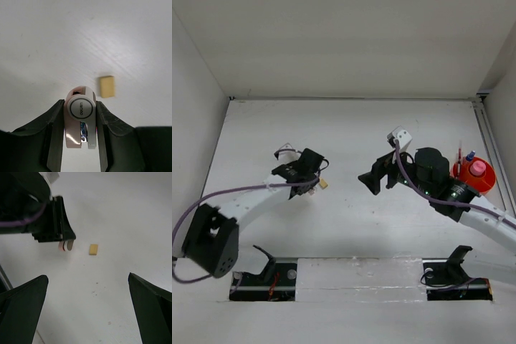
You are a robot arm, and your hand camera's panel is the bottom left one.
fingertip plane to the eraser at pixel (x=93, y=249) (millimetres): 219
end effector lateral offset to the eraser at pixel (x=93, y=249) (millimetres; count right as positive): 8
